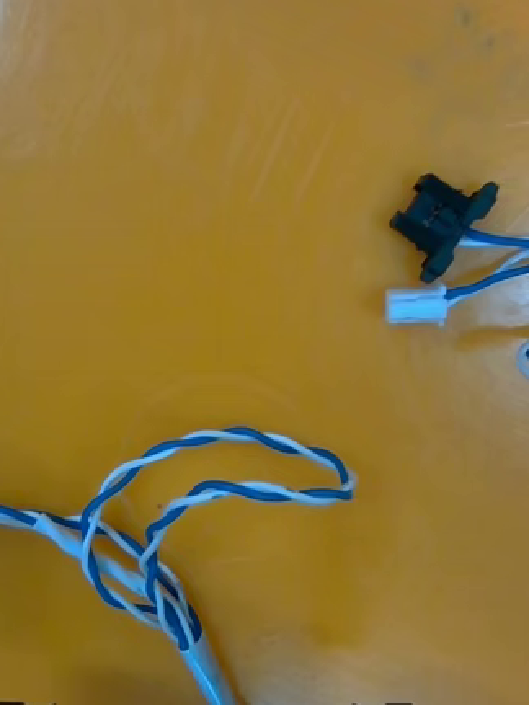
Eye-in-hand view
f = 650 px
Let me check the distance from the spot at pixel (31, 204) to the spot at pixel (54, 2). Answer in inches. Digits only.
1.0

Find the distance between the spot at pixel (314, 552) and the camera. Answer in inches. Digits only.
4.2

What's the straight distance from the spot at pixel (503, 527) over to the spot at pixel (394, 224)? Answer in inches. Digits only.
2.1

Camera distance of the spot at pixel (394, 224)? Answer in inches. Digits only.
3.8

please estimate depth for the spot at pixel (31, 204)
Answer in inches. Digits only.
3.7

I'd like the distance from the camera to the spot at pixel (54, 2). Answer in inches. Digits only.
3.5

